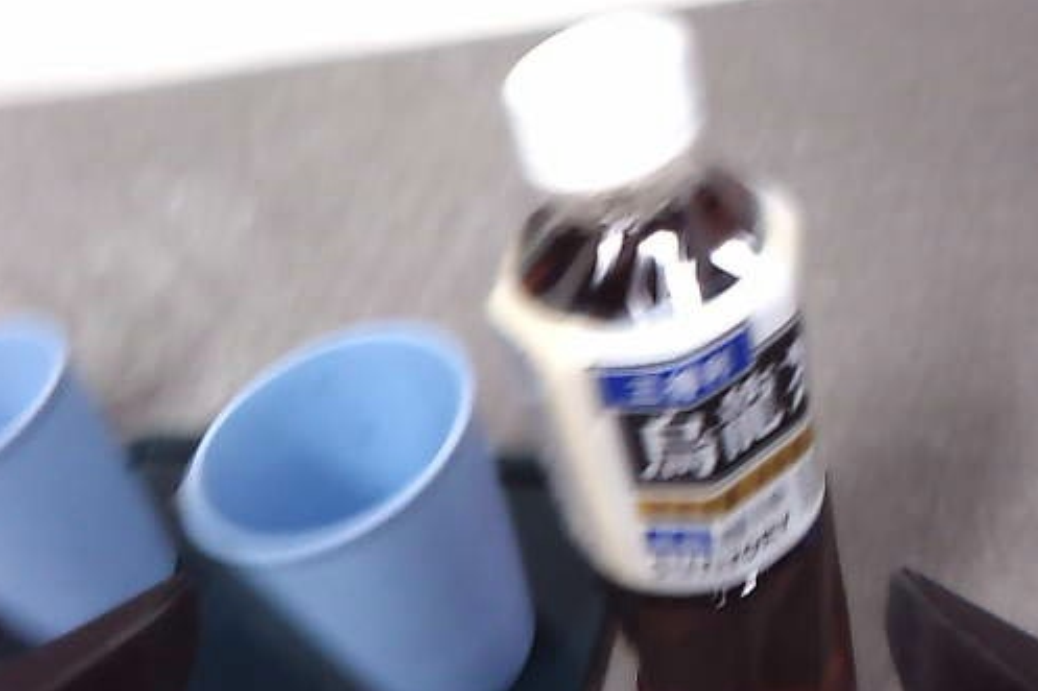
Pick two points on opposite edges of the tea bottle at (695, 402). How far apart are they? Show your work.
True size: about 5.4 cm
Edges: (541, 422), (808, 388)
Apparent size = sqrt((808 - 541)^2 + (422 - 388)^2) = 269 px
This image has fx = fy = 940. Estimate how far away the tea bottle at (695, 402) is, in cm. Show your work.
Distance from the camera = focal length * true size / apparent size = 940 * 5.4 / 269 = 18.9 cm
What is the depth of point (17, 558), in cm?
32.2
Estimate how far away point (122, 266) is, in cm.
60.9
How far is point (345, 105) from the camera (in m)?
0.696
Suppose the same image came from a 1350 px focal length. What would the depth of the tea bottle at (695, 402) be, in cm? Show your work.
Distance from the camera = focal length * true size / apparent size = 1350 * 5.4 / 269 = 27.1 cm
